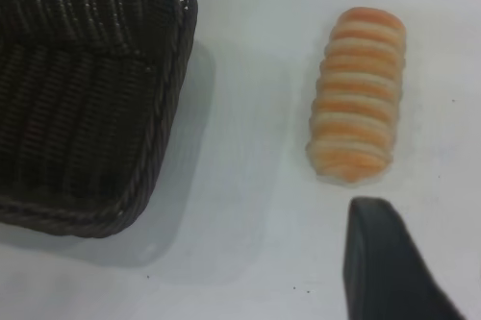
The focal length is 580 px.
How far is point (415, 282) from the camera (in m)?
0.092
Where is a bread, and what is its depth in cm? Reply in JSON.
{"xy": [360, 94], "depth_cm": 43.6}
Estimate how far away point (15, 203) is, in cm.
35.9
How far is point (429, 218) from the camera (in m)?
0.428
